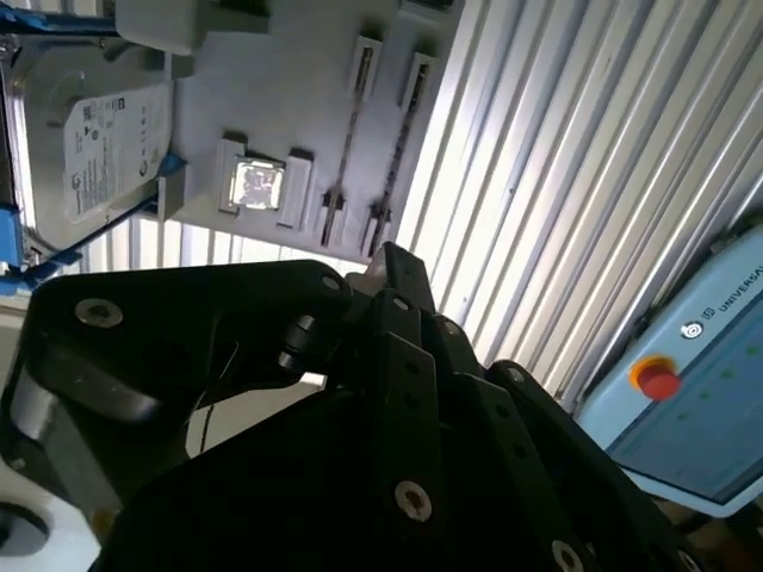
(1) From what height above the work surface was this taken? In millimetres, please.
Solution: 341
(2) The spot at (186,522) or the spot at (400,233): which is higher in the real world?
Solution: spot at (186,522)
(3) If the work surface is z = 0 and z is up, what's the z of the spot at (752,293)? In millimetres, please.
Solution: 35
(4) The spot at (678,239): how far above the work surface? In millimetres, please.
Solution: 0
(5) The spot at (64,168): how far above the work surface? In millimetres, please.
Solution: 120
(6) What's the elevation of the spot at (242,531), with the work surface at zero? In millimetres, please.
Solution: 305
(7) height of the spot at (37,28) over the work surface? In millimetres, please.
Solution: 130
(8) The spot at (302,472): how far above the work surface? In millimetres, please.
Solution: 294
